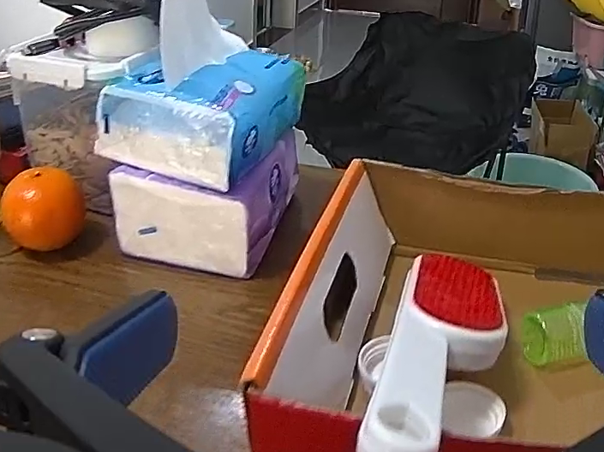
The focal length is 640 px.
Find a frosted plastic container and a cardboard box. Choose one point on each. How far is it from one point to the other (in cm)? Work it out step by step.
Frosted plastic container: pixel (59, 86), depth ≈ 43.4 cm
Cardboard box: pixel (564, 128), depth ≈ 221.8 cm
Offset in the image plane ≈ 88.4 cm
Depth offset = 221.8 − 43.4 = 178.4 cm
Straight-line distance = √(offset in the image plane² + depth offset²) = √(88.4² + 178.4²) = 199.1 cm
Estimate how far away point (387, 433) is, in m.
0.191
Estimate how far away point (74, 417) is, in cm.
6.8
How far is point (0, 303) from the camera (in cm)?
35.8
